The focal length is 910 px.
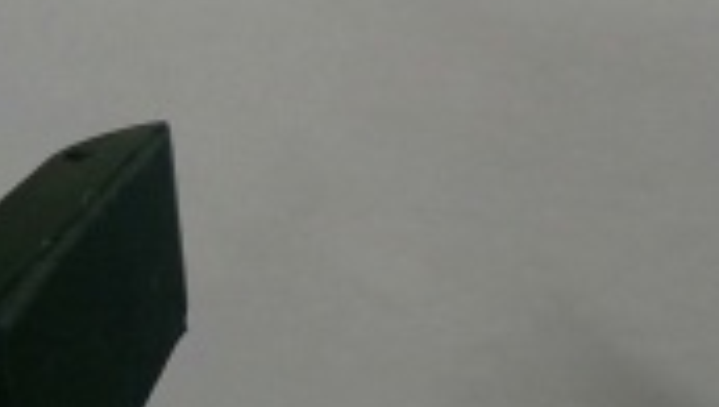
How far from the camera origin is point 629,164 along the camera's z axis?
0.156 meters

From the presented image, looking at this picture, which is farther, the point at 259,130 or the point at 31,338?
the point at 259,130

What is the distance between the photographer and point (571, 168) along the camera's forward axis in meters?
0.158

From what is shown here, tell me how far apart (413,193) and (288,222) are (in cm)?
2.2

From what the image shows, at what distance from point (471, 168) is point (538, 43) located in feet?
0.104

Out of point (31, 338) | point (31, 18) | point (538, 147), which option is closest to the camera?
point (31, 338)

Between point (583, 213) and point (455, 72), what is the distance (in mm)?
39

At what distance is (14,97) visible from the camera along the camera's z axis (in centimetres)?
18.6

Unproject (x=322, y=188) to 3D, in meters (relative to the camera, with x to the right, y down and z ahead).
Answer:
(-0.006, -0.003, 0.164)

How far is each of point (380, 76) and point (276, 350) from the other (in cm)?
5.7

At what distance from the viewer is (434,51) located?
0.176m

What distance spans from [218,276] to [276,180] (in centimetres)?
2.0

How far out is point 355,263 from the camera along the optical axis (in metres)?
0.155

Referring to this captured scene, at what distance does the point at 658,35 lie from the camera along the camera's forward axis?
0.170 metres

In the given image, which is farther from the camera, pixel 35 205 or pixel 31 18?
pixel 31 18

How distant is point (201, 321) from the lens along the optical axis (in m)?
0.154

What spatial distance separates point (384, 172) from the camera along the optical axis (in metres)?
0.164

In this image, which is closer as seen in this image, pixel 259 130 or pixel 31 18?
pixel 259 130

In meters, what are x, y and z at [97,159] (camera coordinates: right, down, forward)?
(-0.025, -0.004, 0.092)

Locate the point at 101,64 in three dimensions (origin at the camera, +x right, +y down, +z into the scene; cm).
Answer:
(-5.2, -2.9, 18.8)

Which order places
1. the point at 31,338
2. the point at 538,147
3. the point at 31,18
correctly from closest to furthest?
the point at 31,338
the point at 538,147
the point at 31,18

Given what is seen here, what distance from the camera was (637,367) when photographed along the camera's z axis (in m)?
0.137
